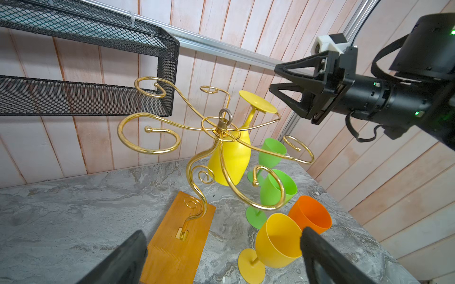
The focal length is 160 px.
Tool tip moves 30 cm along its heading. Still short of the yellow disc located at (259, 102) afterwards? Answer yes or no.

No

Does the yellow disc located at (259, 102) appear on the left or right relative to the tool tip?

right

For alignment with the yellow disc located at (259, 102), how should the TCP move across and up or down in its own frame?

Right 6.4 cm, up 2.5 cm

